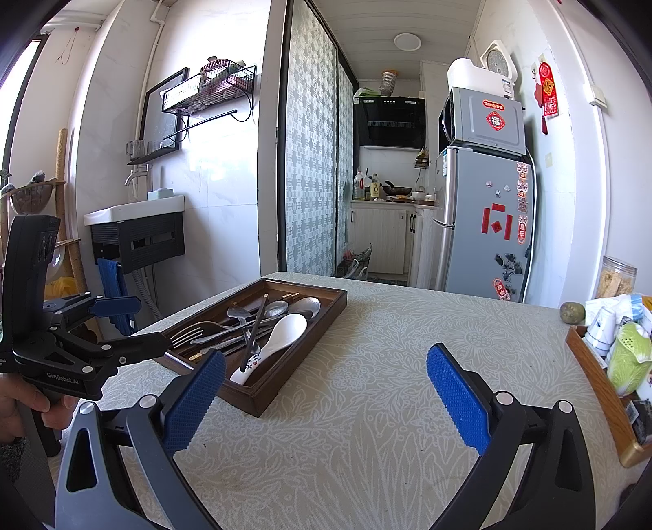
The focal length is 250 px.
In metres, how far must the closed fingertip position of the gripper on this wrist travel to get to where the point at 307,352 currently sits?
0.177

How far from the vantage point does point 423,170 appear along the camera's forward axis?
91.24 inches

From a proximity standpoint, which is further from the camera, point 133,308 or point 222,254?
point 222,254

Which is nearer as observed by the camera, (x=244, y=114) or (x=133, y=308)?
(x=133, y=308)

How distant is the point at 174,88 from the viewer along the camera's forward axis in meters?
0.609

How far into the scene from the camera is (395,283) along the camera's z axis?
87.79 inches

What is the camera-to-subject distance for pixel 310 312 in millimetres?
355

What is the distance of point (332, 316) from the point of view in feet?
1.226

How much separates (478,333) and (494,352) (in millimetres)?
55

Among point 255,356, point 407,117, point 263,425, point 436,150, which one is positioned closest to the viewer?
point 263,425

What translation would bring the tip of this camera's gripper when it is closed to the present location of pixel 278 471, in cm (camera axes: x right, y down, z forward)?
(-3.7, 11.1, 1.4)

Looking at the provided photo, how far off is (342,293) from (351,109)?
2442 millimetres

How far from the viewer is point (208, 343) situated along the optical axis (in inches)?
11.11

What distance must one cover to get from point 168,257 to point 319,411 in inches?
38.16

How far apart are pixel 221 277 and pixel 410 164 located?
7.419ft

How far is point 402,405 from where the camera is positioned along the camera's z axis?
21.3 cm

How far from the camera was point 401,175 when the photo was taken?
2.419 m

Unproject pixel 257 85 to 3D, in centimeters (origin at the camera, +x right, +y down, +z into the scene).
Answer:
(-23.8, -67.0, 67.0)

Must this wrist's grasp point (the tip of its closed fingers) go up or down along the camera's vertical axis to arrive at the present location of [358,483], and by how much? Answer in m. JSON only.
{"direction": "down", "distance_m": 0.115}

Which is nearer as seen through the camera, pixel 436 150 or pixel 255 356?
pixel 255 356

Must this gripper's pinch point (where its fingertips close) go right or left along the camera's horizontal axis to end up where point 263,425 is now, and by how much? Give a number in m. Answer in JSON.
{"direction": "left", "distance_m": 0.056}

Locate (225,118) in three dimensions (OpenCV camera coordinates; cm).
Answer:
(-36.9, -58.0, 74.0)

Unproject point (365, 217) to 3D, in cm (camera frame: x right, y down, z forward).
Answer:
(36.5, -52.9, 222.0)

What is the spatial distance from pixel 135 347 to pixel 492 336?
433mm

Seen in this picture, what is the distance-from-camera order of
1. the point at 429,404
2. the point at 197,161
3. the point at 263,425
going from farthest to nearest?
the point at 197,161 > the point at 429,404 > the point at 263,425

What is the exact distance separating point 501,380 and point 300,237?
3.870 feet

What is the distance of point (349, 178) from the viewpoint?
2.287 m
